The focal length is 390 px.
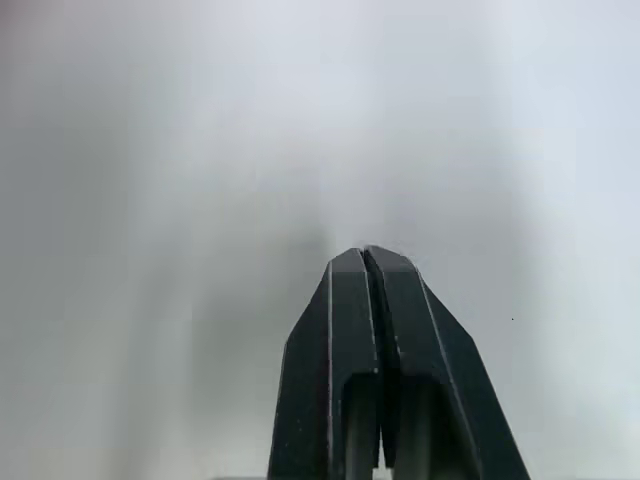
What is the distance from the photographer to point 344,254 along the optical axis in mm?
94

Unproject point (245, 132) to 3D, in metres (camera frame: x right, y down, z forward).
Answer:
(-0.023, -0.032, 0.117)

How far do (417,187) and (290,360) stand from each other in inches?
2.74

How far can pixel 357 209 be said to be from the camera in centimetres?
11.1

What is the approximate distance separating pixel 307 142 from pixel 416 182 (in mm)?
34

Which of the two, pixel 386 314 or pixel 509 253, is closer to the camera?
pixel 386 314

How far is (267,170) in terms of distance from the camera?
11.5cm

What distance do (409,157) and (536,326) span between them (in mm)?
58

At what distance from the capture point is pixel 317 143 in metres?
0.115

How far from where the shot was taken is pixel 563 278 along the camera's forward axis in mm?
108

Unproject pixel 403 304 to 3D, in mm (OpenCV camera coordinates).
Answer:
(14, 11, 67)

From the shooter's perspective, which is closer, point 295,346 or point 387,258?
point 295,346

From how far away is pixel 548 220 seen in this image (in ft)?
0.370

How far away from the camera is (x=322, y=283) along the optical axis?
7.3 centimetres

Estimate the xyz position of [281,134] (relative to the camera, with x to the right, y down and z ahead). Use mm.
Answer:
(-12, -31, 116)

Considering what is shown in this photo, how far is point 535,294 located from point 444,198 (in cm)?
3.6

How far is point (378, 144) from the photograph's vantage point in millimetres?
116

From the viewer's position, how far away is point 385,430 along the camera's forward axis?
6.4 centimetres

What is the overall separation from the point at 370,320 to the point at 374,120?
0.242 ft

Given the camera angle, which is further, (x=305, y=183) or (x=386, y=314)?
(x=305, y=183)
